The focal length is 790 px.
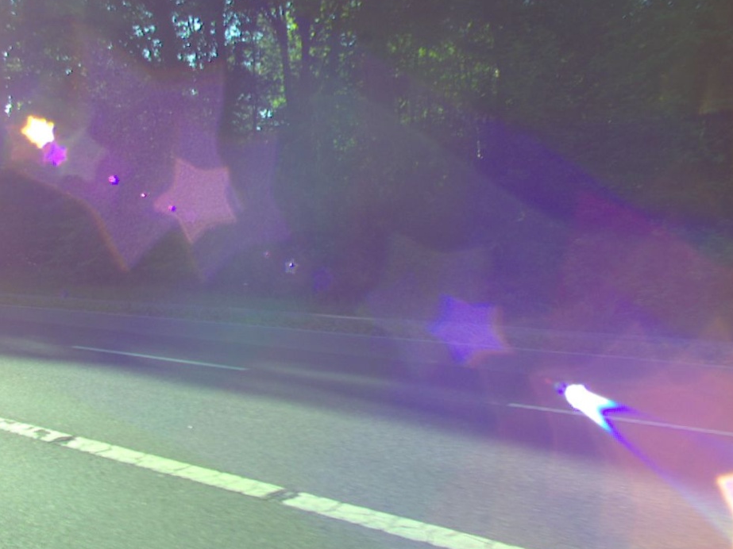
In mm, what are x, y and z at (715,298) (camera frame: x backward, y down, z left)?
(-14799, 364, -5808)

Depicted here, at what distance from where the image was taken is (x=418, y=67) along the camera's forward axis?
1948 centimetres

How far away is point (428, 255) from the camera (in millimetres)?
18208

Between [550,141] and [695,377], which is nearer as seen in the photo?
[695,377]

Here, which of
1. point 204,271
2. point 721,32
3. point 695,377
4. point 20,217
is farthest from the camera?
point 20,217

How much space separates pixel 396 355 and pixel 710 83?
1159 cm

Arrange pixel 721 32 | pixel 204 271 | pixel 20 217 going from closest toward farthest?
1. pixel 721 32
2. pixel 204 271
3. pixel 20 217

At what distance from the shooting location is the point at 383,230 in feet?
56.5

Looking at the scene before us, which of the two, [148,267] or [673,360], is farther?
[148,267]

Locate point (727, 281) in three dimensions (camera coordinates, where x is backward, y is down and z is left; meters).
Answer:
(-14.46, 0.07, -5.87)

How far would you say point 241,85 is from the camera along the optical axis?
22.3 metres

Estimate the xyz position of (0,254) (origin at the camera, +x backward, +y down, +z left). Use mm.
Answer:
(-27417, -668, 13434)

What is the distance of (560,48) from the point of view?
16592 mm

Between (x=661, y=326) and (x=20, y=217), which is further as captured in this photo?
(x=20, y=217)

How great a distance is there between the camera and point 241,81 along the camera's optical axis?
883 inches

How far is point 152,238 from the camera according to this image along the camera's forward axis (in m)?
21.2

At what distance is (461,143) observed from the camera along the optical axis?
57.3ft

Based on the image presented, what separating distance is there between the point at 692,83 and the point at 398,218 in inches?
288

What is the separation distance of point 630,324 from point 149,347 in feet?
27.7

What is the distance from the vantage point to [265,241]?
19.7 m

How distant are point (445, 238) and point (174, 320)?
7.27 m

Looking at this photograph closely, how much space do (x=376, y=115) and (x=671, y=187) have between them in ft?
19.8

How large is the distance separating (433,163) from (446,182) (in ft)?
8.67
